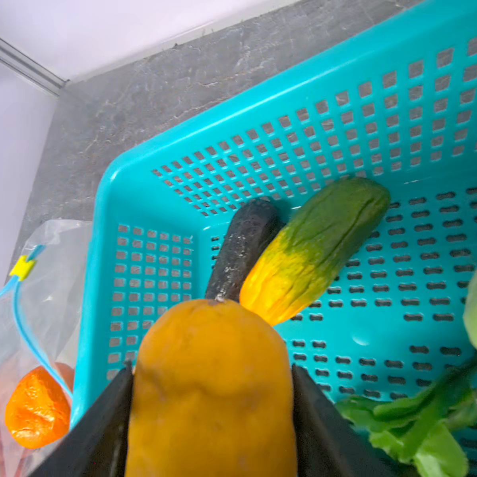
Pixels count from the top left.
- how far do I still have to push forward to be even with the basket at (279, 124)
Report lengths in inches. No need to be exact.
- 4 in or so.
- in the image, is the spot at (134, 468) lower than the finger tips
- Yes.
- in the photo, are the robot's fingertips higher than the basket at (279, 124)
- No.
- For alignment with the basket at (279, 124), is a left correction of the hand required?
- no
